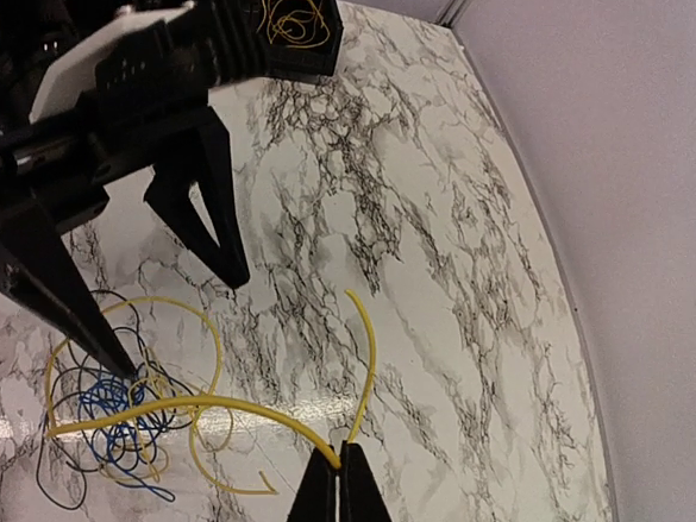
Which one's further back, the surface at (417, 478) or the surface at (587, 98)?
The surface at (587, 98), I'd say.
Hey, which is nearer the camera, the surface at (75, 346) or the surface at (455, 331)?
Pretty sure it's the surface at (75, 346).
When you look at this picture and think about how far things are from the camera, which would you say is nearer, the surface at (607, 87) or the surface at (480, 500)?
The surface at (480, 500) is the nearer one.
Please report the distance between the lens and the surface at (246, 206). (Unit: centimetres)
It's roughly 40.9 centimeters from the lens.
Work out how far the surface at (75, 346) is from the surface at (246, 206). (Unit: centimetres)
~21.7 centimeters
